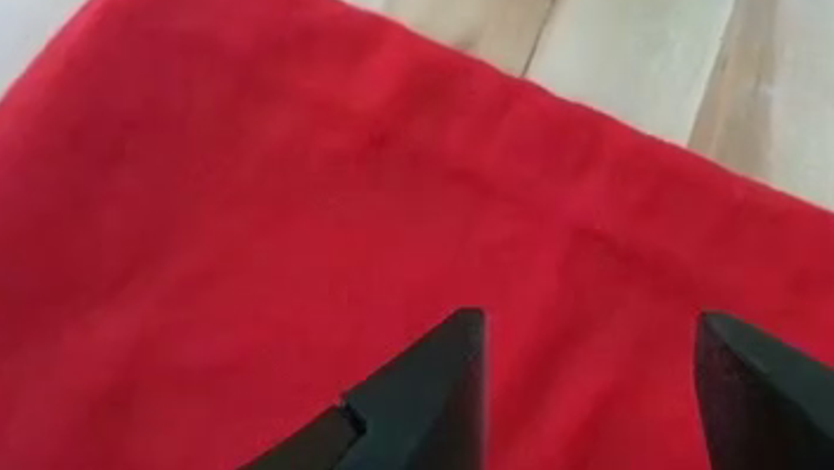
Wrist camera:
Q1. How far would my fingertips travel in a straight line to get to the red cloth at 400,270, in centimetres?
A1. 8.2 cm.

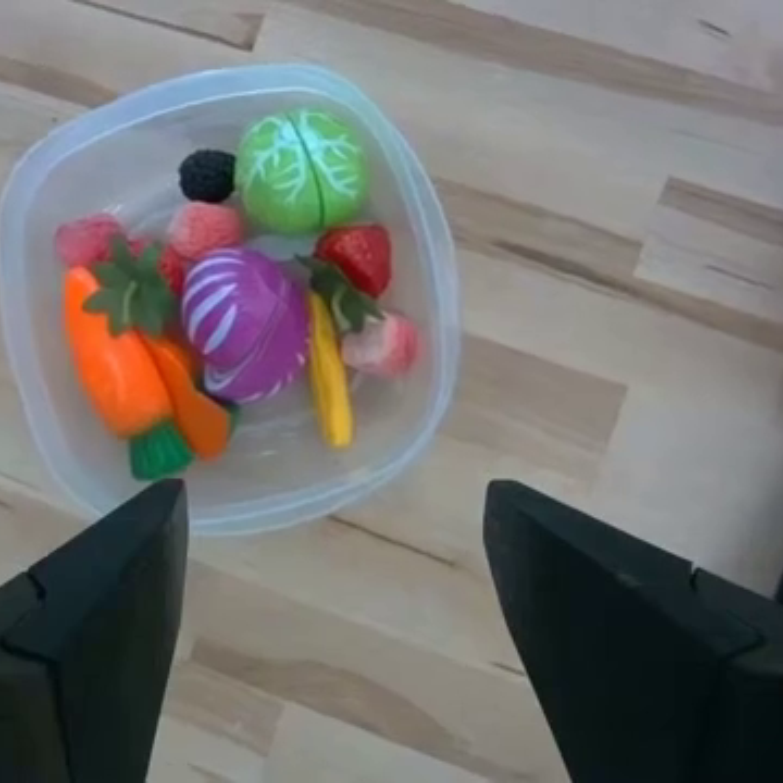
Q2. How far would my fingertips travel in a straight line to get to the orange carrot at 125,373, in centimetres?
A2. 18.3 cm.

